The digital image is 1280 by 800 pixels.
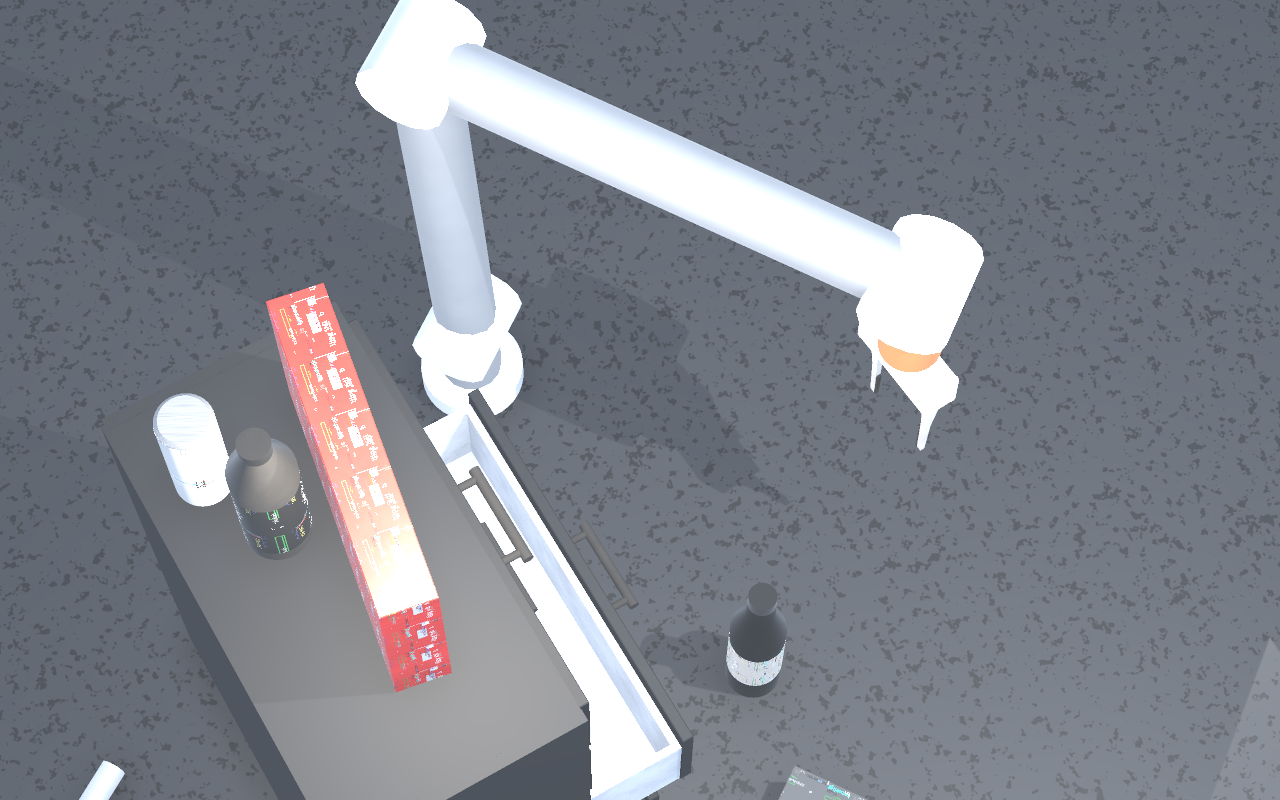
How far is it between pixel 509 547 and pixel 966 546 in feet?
1.738

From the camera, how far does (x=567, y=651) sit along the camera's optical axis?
278.4cm

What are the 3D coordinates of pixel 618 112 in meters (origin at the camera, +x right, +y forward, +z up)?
(-0.020, 2.458, 0.263)

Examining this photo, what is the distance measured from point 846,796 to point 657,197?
2.388ft

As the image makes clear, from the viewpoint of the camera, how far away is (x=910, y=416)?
306.8cm

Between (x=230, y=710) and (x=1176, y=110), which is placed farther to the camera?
(x=1176, y=110)

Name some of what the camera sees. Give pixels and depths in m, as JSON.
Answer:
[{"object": "box", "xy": [360, 488], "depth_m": 2.215}, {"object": "bottle", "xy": [756, 643], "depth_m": 2.786}]

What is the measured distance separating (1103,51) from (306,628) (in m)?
1.404

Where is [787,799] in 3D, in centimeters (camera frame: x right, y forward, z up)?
(15.4, 281.2, -41.8)

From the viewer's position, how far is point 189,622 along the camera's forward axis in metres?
2.753

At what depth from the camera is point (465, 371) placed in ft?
9.698

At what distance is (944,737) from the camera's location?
290.7cm

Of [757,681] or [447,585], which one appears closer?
[447,585]

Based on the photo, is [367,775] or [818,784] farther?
[818,784]

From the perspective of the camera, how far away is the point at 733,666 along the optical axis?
112.88 inches

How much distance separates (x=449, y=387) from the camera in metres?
3.041

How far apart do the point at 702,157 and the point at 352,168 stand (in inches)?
33.69

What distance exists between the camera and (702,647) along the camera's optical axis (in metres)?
2.949
